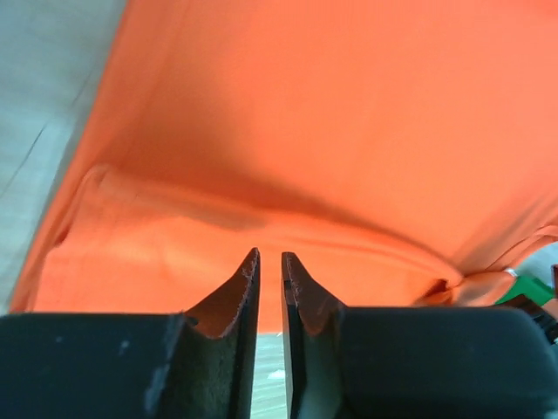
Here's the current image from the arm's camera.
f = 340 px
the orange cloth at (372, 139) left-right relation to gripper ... Right.
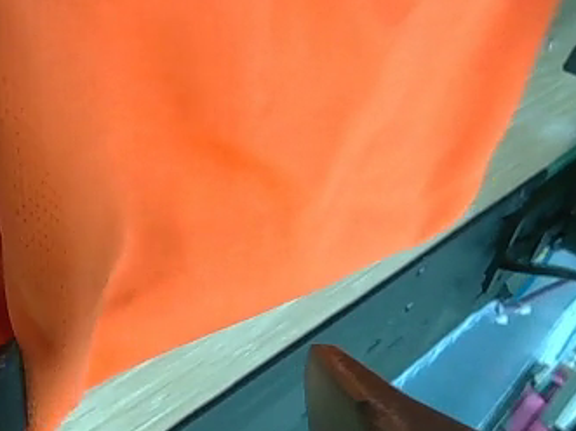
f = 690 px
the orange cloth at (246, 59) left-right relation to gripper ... Right.
